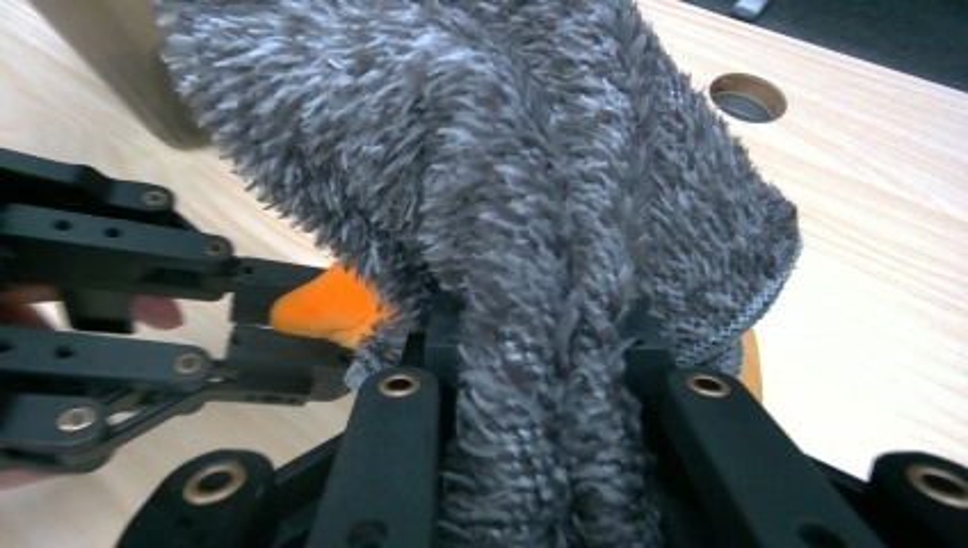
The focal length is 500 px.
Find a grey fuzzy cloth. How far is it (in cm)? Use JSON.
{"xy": [514, 170], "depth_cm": 7.8}
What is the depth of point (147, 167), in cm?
29.3
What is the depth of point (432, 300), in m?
0.09
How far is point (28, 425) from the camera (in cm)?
9.7
